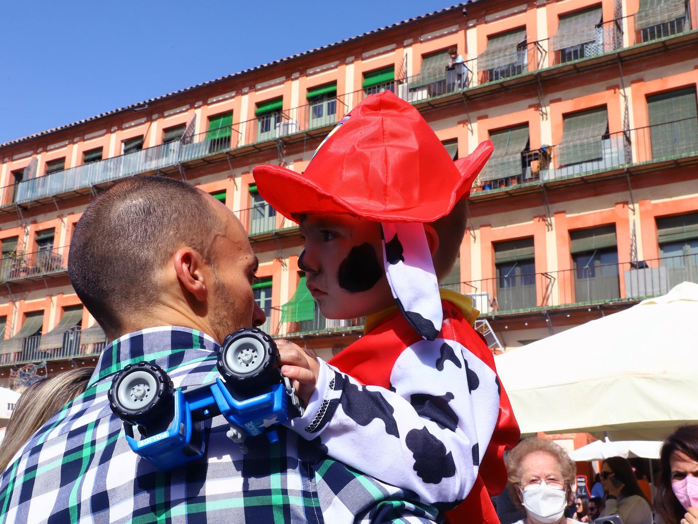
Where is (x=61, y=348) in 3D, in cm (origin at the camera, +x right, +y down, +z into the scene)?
(-1240, 371, 3090)

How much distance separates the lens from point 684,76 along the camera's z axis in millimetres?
20949

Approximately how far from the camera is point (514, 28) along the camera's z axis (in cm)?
2428

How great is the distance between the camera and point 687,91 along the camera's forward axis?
2104cm

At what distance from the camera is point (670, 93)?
69.8ft

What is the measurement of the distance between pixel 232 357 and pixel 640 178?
21851 millimetres

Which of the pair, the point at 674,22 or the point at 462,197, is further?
the point at 674,22

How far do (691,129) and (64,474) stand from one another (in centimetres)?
2249

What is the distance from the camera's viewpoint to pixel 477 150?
7.72ft

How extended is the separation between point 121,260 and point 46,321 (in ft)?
111

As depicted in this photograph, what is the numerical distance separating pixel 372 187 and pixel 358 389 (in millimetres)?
645

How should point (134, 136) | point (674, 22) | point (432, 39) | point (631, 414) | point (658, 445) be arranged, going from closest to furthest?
point (631, 414)
point (658, 445)
point (674, 22)
point (432, 39)
point (134, 136)

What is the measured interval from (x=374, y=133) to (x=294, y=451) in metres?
1.01

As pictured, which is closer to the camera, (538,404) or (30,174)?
(538,404)

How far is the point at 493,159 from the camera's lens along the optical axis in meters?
23.2

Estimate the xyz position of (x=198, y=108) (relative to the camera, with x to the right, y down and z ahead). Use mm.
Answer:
(-6605, -6740, 31358)

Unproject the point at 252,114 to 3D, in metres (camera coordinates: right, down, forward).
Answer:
(-4.00, -6.13, 29.76)

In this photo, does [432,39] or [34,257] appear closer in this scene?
[432,39]

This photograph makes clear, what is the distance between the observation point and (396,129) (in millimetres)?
2064

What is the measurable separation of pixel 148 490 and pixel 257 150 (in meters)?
27.6

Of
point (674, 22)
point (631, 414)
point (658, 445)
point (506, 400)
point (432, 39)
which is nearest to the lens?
point (506, 400)

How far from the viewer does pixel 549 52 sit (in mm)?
23214

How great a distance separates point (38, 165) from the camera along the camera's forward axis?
35.5 metres
